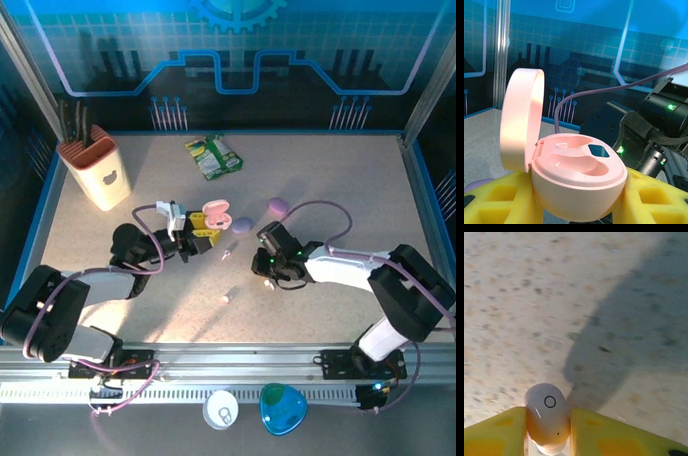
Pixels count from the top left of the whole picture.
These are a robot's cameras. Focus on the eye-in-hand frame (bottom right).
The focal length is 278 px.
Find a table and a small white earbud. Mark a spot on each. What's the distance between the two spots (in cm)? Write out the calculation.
Table: pixel (615, 254), depth ≈ 9.0 cm
Small white earbud: pixel (546, 415), depth ≈ 8.9 cm
Offset across the image ≈ 5.7 cm
Depth offset = 9.0 - 8.9 = 0.1 cm
Total distance = √(offset across the image² + depth offset²) = √(5.7² + 0.1²) = 5.7 cm
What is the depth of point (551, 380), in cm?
10.6
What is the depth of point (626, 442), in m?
0.070
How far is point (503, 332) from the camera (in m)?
0.113
